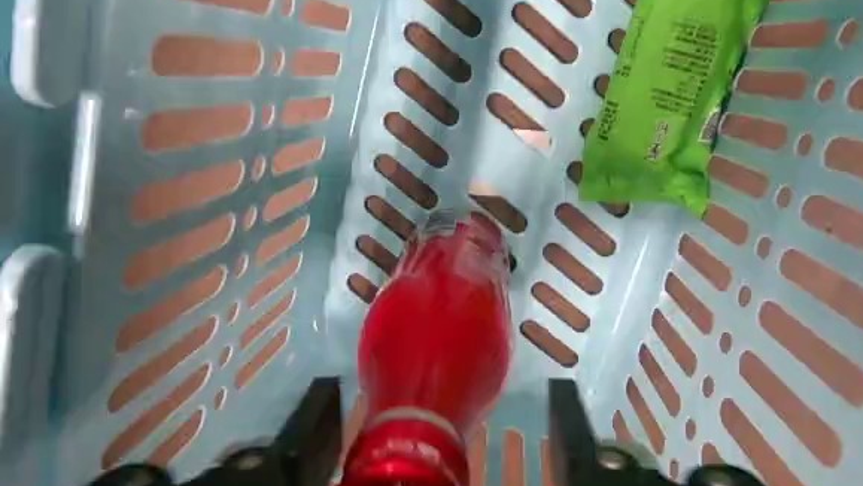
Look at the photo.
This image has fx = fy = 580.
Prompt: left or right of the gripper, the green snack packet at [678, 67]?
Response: right

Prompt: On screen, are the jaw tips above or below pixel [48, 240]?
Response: below

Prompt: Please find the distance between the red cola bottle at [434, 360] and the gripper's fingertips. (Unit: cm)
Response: 1.2

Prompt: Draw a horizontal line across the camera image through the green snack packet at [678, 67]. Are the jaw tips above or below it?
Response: below

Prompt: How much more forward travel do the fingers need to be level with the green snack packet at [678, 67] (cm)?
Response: 8.6

